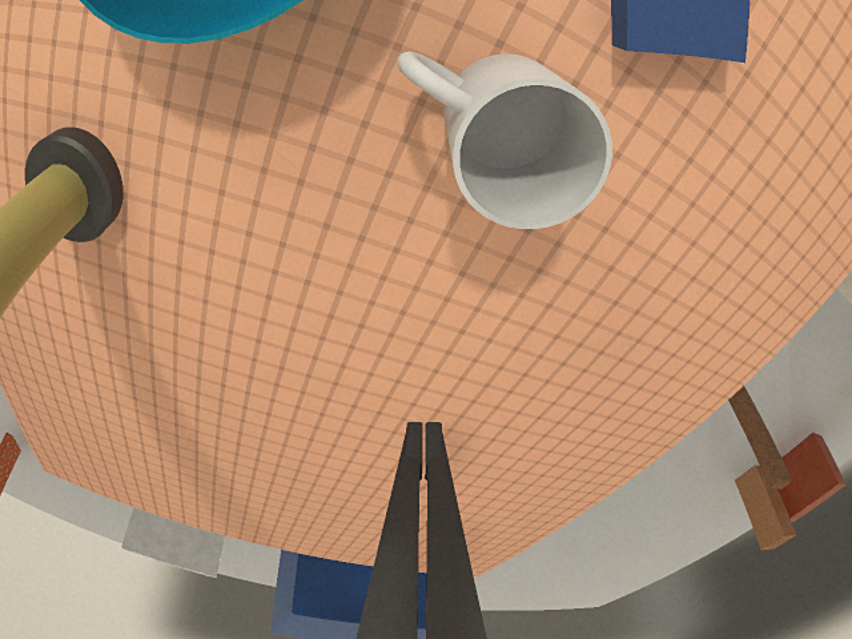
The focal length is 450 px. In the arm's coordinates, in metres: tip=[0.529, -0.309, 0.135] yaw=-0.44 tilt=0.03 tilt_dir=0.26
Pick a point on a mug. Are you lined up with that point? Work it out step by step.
Mug: pixel (518, 137)
Where the gripper would land: (420, 182)
Error right in the picture ~ 0.060 m
Error up in the picture ~ 0.034 m
Picture right, in the arm's axes = (cos(yaw), sin(yaw)) = (cos(-0.44), sin(-0.44)) = (0.905, -0.426)
Picture up, in the arm's axes = (-sin(yaw), cos(yaw)) = (0.426, 0.905)
Move = error right * picture right + error up * picture up = 0.060 * (0.905, -0.426) + 0.034 * (0.426, 0.905) = (0.069, 0.005) m
Target = tip + move = (0.529, -0.309) + (0.069, 0.005) = (0.598, -0.304) m
Distance to move = sqrt(0.069**2 + 0.005**2) = 0.069 m
Lined up (within 0.02 m)? 0.069 >= 0.02, so no
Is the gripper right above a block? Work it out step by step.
Block: pixel (682, 27)
Where the gripper would land: (420, 182)
Error right in the picture ~ 0.146 m
Error up in the picture ~ 0.120 m
Picture right, in the arm's axes = (cos(yaw), sin(yaw)) = (cos(-0.44), sin(-0.44)) = (0.905, -0.426)
Picture up, in the arm's axes = (-sin(yaw), cos(yaw)) = (0.426, 0.905)
Move = error right * picture right + error up * picture up = 0.146 * (0.905, -0.426) + 0.120 * (0.426, 0.905) = (0.183, 0.046) m
Target = tip + move = (0.529, -0.309) + (0.183, 0.046) = (0.712, -0.263) m
Distance to move = sqrt(0.183**2 + 0.046**2) = 0.189 m
Lined up (within 0.02 m)? 0.189 >= 0.02, so no
